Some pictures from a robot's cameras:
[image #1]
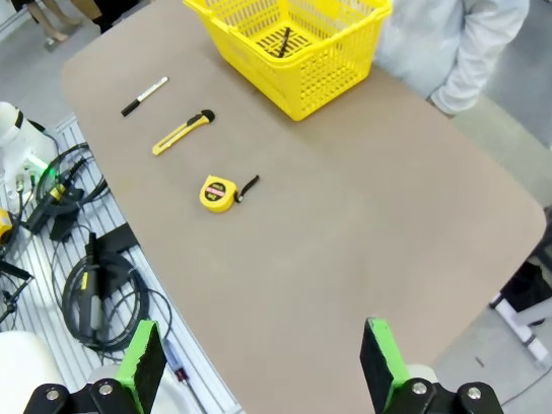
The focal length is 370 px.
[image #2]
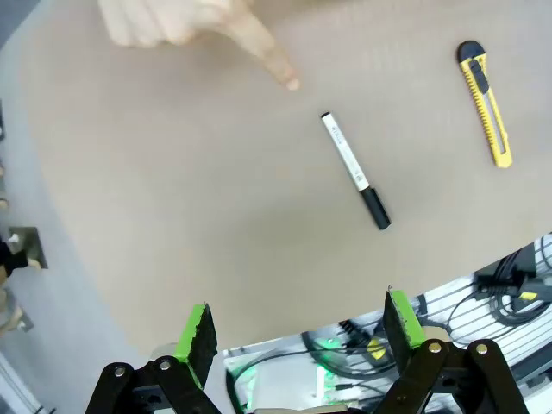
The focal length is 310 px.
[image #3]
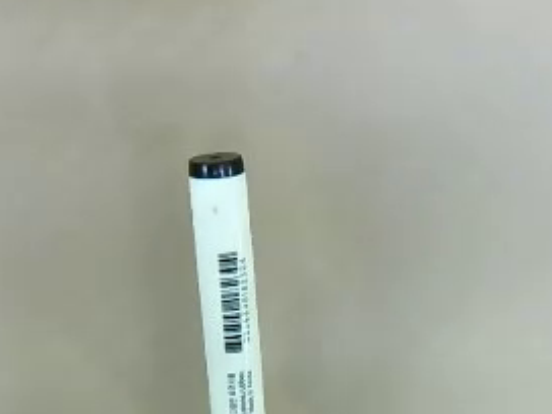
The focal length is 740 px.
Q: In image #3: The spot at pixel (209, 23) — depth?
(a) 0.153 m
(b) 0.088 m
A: a
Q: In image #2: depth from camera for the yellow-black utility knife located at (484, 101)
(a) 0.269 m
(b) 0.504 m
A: a
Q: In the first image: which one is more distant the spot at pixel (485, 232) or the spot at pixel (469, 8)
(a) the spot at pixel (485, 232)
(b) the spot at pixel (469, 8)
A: b
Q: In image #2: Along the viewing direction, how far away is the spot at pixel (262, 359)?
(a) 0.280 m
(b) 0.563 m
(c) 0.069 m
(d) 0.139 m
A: b
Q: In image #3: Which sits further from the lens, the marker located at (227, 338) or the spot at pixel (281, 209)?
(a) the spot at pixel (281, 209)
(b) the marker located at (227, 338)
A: a
